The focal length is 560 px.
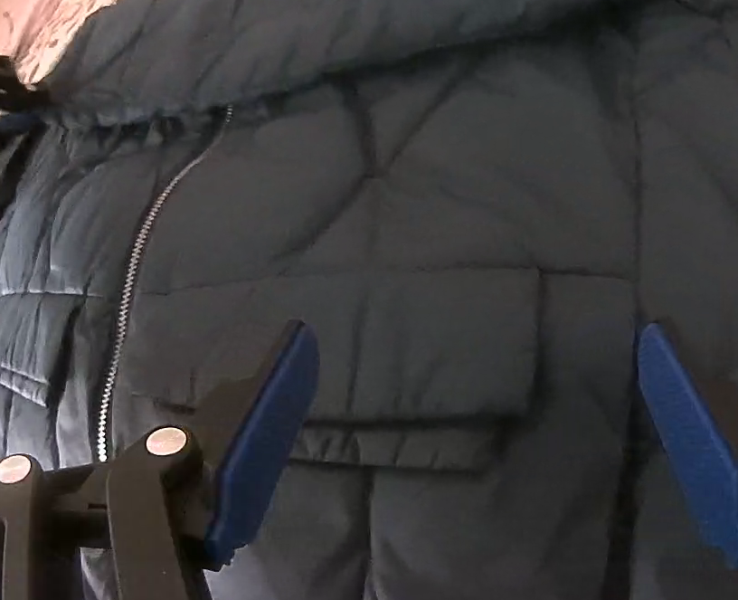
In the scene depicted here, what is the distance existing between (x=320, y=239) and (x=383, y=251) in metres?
0.03

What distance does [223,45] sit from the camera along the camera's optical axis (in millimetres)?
284

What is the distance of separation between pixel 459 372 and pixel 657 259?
0.205 ft

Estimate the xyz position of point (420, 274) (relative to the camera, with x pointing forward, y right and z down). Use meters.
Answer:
(0.159, 0.015, -0.007)

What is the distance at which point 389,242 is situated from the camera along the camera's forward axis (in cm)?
17.4

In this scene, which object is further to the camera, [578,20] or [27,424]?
[27,424]

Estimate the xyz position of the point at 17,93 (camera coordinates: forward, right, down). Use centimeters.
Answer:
(30.4, -24.4, -12.0)

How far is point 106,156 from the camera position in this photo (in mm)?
324

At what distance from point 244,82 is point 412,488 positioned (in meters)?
0.21

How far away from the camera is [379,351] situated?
0.15 m

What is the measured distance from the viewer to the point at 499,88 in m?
0.19

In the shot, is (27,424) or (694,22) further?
(27,424)

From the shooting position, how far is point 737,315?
0.12 meters

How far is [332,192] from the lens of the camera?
199 millimetres

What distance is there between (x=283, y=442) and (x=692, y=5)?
207 millimetres

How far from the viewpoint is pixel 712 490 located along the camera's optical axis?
0.07 m

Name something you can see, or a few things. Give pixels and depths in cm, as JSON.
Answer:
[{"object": "dark teal quilted jacket", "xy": [442, 178], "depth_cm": 18.1}]

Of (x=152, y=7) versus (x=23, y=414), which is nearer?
(x=23, y=414)
